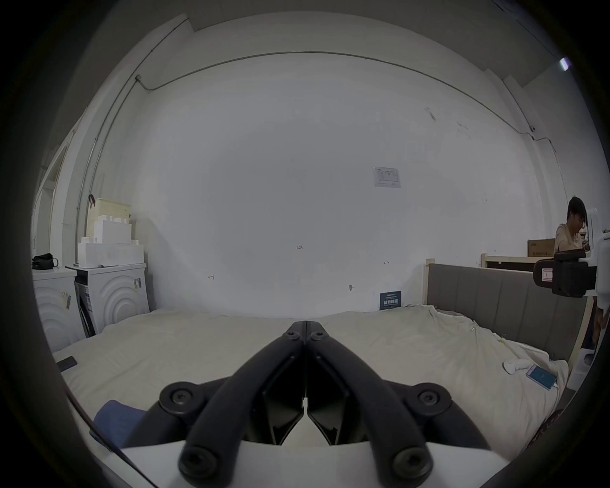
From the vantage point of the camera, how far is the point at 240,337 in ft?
2.615

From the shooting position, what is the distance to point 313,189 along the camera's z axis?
1.210m

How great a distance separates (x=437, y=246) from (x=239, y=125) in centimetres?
189.9

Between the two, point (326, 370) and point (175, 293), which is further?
point (175, 293)

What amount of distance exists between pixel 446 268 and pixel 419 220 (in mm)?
471

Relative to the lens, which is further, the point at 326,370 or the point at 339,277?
the point at 339,277

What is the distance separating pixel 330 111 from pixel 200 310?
189.3 cm

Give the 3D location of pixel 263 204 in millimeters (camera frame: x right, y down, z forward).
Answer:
(-292, -279, 1201)

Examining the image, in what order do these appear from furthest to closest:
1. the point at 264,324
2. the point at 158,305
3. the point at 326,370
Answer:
1. the point at 158,305
2. the point at 264,324
3. the point at 326,370

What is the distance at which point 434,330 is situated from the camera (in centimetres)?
67.7

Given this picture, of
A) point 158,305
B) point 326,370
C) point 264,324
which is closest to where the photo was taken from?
point 326,370

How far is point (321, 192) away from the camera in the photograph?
1210 mm

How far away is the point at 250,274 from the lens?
118.2 cm

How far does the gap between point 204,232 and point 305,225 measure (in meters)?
0.747

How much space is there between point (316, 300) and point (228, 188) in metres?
1.015

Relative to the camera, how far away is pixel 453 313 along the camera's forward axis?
75.7 cm

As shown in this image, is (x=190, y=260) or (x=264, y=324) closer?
(x=264, y=324)

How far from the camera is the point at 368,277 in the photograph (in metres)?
1.197

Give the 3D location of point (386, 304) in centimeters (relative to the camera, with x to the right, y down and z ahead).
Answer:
(59.0, 43.7, 118.9)

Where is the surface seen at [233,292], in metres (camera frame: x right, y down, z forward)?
(-0.508, 0.339, 1.173)

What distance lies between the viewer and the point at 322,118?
1223mm

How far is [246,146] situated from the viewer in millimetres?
1208

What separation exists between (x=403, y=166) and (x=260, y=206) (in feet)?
3.815
